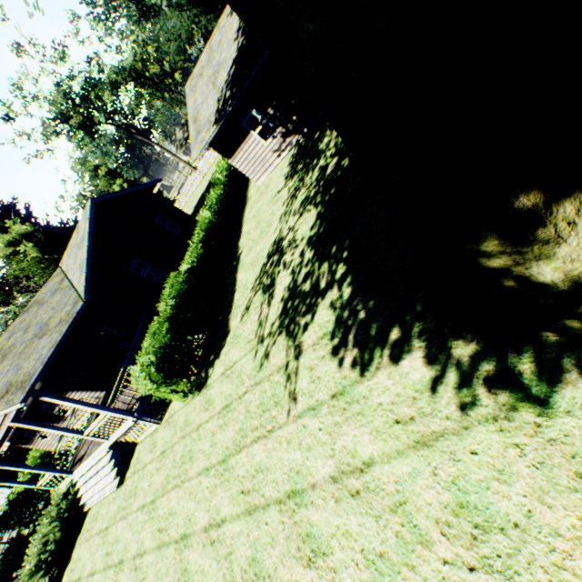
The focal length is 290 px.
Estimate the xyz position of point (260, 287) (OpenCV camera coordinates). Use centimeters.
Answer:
(-108, -11, 1036)

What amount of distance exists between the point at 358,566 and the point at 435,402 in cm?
240

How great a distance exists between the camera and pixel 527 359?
350cm

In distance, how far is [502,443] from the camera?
131 inches

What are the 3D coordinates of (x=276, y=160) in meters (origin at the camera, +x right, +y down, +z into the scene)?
(-0.77, -7.09, 15.81)

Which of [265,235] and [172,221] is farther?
[172,221]

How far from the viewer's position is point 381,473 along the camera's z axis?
421cm

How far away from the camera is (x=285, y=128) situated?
14555 mm

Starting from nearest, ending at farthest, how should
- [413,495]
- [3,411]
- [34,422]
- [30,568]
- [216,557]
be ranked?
[413,495] → [216,557] → [3,411] → [34,422] → [30,568]

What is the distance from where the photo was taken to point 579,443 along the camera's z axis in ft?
9.45

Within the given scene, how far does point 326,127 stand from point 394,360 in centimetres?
1142

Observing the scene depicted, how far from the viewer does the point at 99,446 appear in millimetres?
13484

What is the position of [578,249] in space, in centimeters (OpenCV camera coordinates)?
(236, -34, 238)

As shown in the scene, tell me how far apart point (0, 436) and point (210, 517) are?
10.5m

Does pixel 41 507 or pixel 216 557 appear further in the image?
pixel 41 507

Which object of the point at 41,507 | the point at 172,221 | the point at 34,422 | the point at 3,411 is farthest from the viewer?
the point at 41,507

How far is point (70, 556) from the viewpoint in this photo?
1273 centimetres

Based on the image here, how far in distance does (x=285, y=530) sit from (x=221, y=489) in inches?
96.5

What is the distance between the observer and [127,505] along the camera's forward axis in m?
10.5

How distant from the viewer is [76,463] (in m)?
15.6

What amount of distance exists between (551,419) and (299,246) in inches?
291

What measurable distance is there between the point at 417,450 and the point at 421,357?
4.29 ft

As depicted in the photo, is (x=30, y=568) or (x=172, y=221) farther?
(x=172, y=221)
